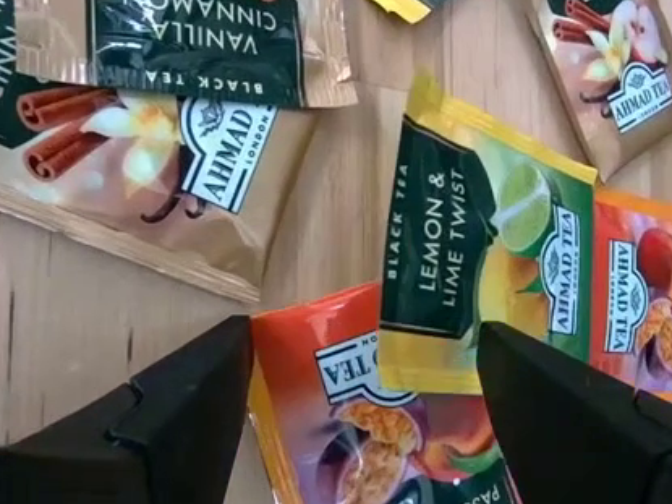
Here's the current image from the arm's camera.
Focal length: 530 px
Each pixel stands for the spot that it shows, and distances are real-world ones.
The spot at [242, 485] is how far from the spot at [308, 161]? Round it.
3 inches

Tell me the distance from the camera to the spot at [75, 111]. Round it.
4 inches

Depth reading at the spot at [650, 59]? Round it.
7 inches

Give me the depth of the spot at [601, 141]. Round it.
6 inches

The spot at [242, 485] is how far from the camera? Round it.
4 inches

